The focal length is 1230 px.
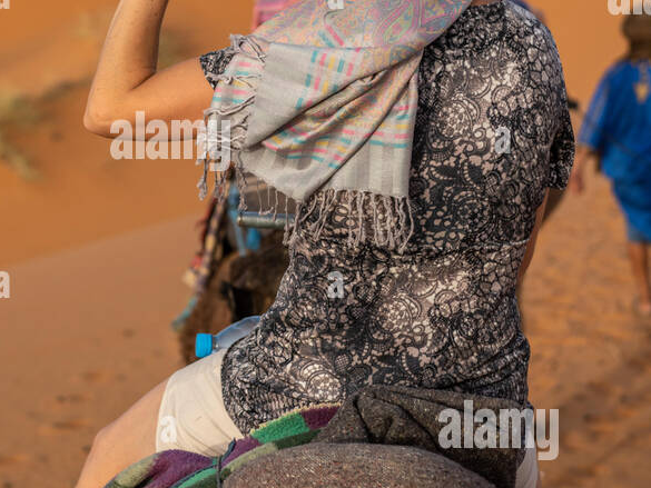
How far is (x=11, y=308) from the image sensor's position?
893cm

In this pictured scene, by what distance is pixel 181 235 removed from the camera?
11.3 metres

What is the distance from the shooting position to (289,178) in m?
2.05

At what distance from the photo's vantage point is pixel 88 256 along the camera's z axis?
411 inches

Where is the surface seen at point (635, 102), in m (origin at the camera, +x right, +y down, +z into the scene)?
(2.02, -0.93, 8.40)

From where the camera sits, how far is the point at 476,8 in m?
2.15

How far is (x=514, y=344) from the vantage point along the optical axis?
90.1 inches

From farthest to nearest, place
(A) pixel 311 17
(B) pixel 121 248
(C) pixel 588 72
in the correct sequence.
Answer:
(C) pixel 588 72 → (B) pixel 121 248 → (A) pixel 311 17

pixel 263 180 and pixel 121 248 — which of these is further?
pixel 121 248

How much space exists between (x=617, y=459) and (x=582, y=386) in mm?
1055

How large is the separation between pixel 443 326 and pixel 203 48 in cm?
1769

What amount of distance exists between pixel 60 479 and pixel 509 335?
4.58m

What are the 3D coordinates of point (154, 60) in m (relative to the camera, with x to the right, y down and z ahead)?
(-0.30, -0.33, 2.17)

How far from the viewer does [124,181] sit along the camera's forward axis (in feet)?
48.9

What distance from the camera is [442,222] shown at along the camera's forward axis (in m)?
2.13

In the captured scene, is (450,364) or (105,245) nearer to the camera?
(450,364)

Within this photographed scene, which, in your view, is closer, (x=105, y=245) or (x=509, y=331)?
(x=509, y=331)

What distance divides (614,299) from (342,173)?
7474mm

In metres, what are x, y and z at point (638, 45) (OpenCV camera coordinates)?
(2.04, -1.31, 8.38)

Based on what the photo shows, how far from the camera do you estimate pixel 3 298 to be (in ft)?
30.0

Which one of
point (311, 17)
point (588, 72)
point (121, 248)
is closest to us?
point (311, 17)

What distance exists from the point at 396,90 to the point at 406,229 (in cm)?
23

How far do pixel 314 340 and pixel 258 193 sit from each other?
295 mm
